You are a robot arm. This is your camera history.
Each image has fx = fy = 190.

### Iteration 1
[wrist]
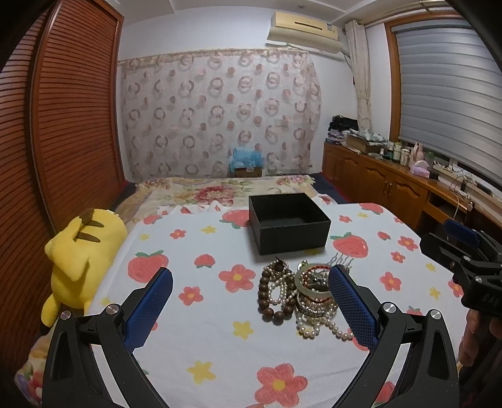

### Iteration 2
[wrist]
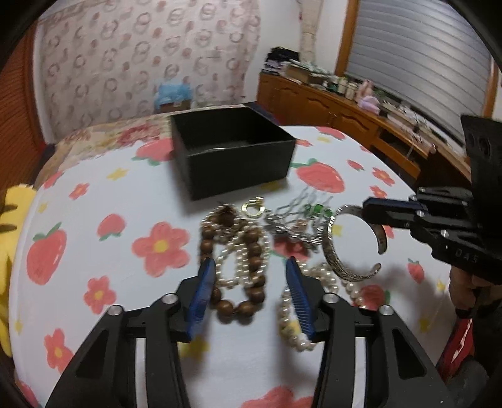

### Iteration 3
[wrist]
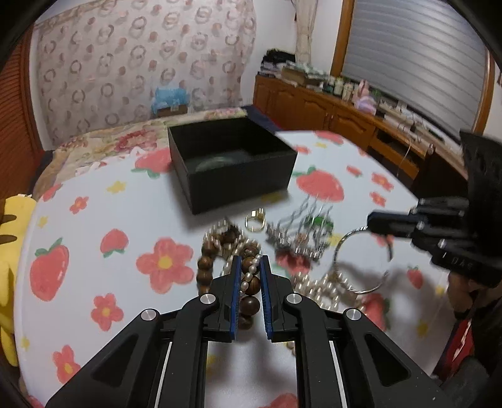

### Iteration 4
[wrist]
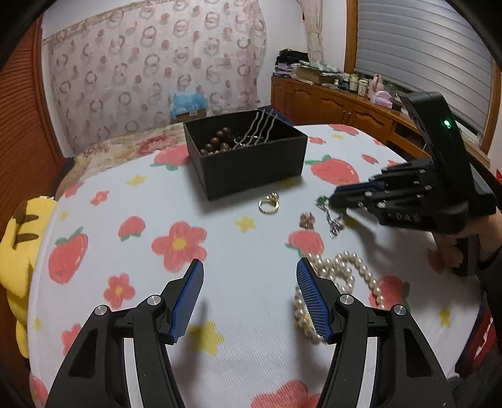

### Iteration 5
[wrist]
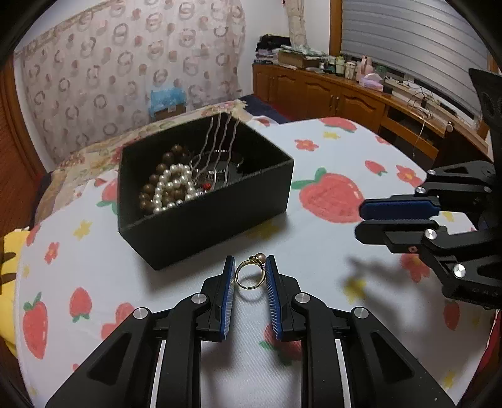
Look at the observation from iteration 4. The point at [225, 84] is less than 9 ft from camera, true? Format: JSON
{"estimate": true}
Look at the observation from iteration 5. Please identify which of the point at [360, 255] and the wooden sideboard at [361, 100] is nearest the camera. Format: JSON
{"estimate": "point at [360, 255]"}
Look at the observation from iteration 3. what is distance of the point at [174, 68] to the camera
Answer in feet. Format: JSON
{"estimate_ft": 4.6}
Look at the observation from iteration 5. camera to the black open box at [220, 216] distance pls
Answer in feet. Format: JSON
{"estimate_ft": 0.4}
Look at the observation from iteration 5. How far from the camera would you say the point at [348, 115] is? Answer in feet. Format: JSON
{"estimate_ft": 3.6}
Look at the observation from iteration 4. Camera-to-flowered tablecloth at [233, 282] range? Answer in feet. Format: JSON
{"estimate_ft": 0.5}
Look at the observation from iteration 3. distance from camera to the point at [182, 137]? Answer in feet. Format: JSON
{"estimate_ft": 0.8}
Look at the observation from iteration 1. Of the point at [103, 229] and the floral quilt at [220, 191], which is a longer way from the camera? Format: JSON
{"estimate": "floral quilt at [220, 191]"}
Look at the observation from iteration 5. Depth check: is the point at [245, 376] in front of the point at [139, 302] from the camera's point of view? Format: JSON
{"estimate": true}
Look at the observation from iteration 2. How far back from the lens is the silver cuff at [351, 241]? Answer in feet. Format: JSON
{"estimate_ft": 0.6}
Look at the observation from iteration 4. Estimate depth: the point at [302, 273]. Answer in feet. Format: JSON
{"estimate_ft": 0.3}
